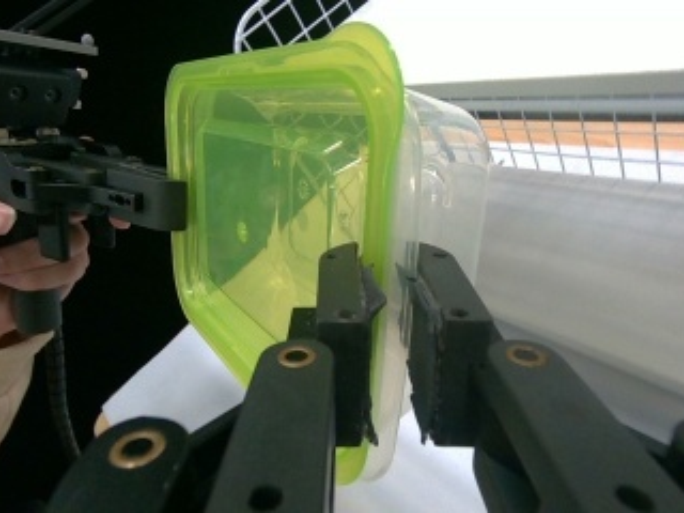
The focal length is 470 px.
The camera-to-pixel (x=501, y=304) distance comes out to 36 centimetres.
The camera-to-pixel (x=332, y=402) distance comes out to 6 centimetres.
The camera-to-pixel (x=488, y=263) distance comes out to 39 centimetres.
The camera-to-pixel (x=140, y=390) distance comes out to 52 centimetres.
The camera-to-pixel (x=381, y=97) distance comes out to 10 centimetres.
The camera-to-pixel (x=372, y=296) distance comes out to 9 centimetres.
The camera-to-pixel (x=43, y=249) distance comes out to 23 centimetres.
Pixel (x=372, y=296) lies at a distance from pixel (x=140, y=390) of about 51 centimetres.
